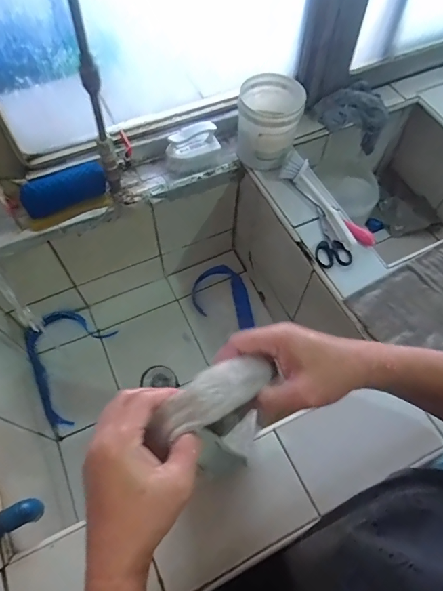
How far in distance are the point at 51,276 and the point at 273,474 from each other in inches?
26.04

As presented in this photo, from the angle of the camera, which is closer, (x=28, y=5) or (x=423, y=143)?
(x=28, y=5)

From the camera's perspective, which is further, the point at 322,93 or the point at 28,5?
the point at 322,93

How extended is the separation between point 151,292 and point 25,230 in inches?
13.59

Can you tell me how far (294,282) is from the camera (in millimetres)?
795

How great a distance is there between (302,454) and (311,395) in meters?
0.353

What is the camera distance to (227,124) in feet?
2.533

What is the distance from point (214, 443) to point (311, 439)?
26.4cm

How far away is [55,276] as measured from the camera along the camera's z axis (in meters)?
0.919

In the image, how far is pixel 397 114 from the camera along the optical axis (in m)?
0.847

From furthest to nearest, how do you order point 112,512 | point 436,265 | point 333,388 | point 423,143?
point 423,143 > point 436,265 > point 333,388 > point 112,512

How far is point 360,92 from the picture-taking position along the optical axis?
0.818 m

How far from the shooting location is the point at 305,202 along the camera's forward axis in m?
0.737

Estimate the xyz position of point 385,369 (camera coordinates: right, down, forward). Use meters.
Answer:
(0.151, 0.068, 0.371)

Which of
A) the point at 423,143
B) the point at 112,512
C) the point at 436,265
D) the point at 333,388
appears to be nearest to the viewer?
the point at 112,512

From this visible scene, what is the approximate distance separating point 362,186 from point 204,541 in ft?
2.406

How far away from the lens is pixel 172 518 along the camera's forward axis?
32.0 centimetres

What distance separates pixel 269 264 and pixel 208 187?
0.692 ft

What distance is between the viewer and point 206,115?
741 millimetres

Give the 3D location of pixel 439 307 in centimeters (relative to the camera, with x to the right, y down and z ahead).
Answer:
(34.6, 1.9, 63.8)

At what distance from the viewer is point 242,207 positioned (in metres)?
0.852

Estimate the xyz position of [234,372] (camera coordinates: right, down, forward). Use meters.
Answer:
(0.012, 0.072, 0.378)

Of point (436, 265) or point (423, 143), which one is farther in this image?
point (423, 143)
